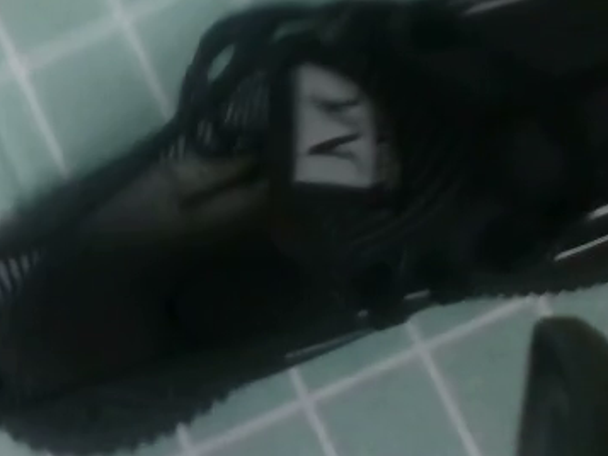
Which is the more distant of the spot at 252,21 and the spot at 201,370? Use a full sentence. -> Of the spot at 252,21 and the spot at 201,370, the camera is farther from the spot at 252,21.
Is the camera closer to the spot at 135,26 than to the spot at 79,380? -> no
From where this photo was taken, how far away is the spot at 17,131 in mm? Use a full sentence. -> The spot at 17,131 lies at roughly 350 millimetres from the camera.
